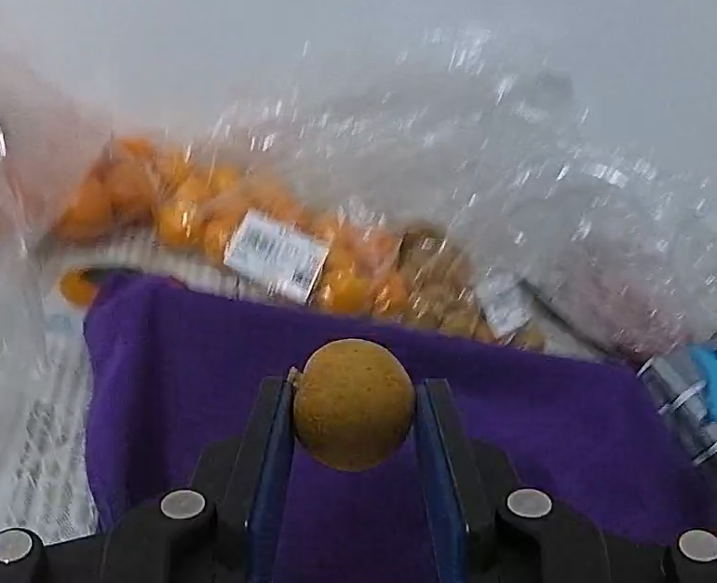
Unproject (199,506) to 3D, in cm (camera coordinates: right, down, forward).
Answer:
(-2.3, 3.2, 7.7)

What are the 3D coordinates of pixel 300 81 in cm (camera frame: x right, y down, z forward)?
(-4.0, -14.3, 37.1)

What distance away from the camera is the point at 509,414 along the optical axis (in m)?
0.332

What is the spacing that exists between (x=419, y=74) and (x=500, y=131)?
0.076 meters

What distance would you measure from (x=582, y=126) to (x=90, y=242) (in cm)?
38.0

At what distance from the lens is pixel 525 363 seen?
33.7 centimetres

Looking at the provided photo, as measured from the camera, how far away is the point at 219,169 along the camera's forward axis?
352 millimetres

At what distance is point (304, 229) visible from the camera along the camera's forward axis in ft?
1.173

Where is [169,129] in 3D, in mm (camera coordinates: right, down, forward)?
(-128, -108, 363)

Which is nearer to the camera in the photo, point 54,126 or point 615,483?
point 54,126

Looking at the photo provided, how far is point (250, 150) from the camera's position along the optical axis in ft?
1.182

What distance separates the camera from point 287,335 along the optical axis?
11.35 inches

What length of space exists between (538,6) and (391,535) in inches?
14.67

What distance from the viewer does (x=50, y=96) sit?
0.245m

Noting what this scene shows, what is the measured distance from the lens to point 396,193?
0.391 meters

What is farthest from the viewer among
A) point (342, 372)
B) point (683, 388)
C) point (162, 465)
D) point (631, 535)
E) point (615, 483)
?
point (683, 388)

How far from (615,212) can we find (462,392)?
0.245 m

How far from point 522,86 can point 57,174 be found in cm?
33.4

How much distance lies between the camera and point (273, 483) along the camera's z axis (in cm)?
9.0

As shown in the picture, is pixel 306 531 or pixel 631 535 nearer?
pixel 306 531

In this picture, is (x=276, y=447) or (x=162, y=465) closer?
(x=276, y=447)

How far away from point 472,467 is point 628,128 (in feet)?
1.515

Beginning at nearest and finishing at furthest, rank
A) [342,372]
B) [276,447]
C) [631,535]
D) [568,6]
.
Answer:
[276,447] < [342,372] < [631,535] < [568,6]
